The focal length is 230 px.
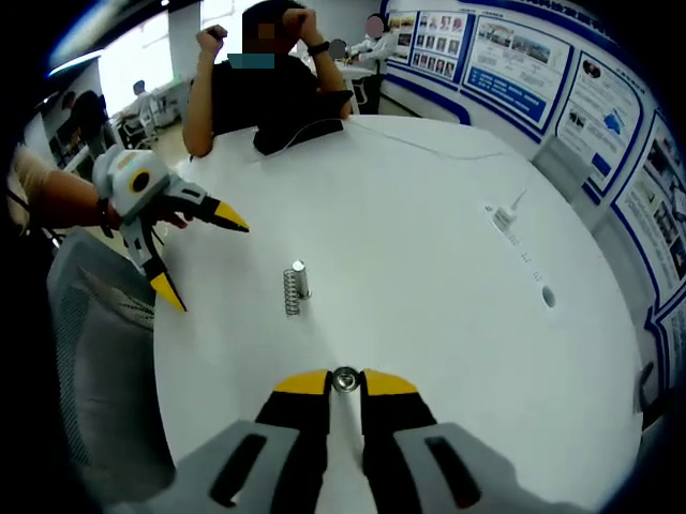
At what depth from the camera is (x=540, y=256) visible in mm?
331

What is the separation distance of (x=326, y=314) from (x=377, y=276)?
0.079 m

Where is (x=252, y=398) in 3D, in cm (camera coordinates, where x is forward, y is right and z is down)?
(18.1, -9.4, 13.4)

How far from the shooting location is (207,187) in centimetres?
35.8

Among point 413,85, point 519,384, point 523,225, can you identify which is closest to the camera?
point 519,384

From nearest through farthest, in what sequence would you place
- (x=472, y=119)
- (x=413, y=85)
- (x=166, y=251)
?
1. (x=166, y=251)
2. (x=472, y=119)
3. (x=413, y=85)

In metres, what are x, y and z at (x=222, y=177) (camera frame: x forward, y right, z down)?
(0.377, -0.248, -0.172)

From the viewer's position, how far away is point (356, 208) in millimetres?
341

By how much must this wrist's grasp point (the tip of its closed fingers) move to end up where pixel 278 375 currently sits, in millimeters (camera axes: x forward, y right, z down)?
(74, -73, 50)

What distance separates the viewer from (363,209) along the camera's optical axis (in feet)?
1.118

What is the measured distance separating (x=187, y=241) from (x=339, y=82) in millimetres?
567

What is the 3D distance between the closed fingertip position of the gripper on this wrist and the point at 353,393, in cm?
9.6

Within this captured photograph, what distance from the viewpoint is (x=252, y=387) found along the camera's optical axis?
7.41 inches

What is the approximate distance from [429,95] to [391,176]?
121.03 inches

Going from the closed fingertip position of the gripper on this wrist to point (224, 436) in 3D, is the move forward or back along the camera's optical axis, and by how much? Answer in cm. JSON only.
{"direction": "back", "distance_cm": 8.2}

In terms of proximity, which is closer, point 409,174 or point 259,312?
point 259,312

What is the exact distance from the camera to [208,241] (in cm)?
28.4

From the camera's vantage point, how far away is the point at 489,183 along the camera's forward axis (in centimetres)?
44.7

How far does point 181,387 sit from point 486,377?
34.9cm

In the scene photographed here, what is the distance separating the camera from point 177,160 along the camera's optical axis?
1809 millimetres

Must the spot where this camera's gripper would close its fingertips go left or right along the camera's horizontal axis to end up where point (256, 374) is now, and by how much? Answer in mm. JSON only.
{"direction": "left", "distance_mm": 96}

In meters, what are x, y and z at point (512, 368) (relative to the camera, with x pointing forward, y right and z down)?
(0.210, 0.214, 0.136)

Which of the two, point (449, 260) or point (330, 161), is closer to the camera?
point (449, 260)

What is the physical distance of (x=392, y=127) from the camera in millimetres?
561

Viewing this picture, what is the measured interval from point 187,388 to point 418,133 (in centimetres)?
75.3

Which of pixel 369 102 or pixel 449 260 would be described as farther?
pixel 369 102

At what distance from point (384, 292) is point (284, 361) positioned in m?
0.137
